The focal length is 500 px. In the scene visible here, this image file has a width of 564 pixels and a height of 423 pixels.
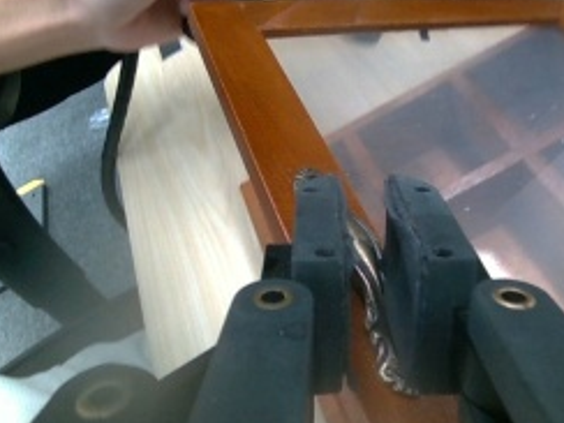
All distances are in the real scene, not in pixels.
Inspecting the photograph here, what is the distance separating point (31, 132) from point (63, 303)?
1.543 metres

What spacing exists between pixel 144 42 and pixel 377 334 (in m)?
0.284

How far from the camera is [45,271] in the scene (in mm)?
530

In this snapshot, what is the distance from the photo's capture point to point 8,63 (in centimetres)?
33.8

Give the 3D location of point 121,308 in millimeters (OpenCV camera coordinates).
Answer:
(-161, 98, 524)

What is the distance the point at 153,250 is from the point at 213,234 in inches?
1.78

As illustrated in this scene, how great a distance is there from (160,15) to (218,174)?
11.2cm

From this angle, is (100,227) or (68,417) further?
(100,227)

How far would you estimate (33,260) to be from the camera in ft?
1.677

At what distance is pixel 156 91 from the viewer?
0.442m

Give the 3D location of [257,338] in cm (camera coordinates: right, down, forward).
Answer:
(-0.3, 1.6, 6.3)

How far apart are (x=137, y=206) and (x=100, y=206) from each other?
4.081 ft

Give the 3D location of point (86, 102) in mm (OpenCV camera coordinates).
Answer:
(-710, -399, 1867)

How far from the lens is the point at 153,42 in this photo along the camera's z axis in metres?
0.329

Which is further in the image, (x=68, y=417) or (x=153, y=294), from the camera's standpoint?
(x=153, y=294)

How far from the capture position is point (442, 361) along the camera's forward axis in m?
0.082

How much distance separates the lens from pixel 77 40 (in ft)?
1.036

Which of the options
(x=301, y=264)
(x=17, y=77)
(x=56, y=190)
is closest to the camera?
(x=301, y=264)

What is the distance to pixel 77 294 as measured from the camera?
580 mm

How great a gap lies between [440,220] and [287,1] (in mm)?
176

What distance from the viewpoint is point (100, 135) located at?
1.733 m

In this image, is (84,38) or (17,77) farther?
(17,77)

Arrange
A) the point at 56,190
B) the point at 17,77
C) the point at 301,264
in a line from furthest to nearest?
the point at 56,190 → the point at 17,77 → the point at 301,264
